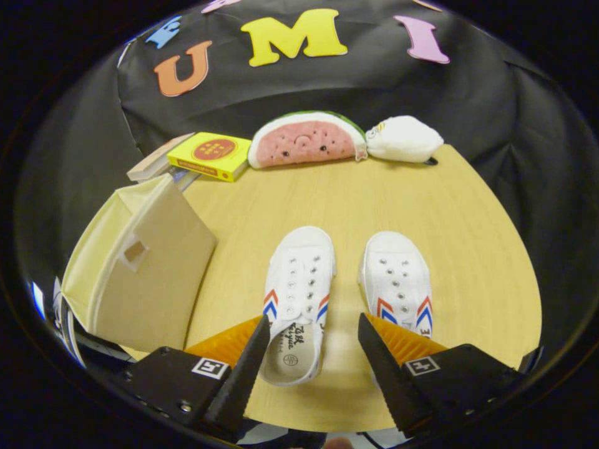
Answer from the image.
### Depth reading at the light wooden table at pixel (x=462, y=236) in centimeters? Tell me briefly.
Estimated at 25.6 centimeters.

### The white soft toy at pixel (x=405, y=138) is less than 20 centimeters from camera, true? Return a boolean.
False

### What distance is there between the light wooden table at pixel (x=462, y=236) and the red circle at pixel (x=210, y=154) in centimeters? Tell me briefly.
64.8 centimeters

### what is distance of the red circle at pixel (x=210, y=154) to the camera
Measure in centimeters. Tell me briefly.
Maybe 51.6 centimeters.

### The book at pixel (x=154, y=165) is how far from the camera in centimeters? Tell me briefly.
Roughly 49.4 centimeters from the viewpoint.

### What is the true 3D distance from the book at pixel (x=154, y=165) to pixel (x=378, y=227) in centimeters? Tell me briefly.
Somewhere around 66.9 centimeters.

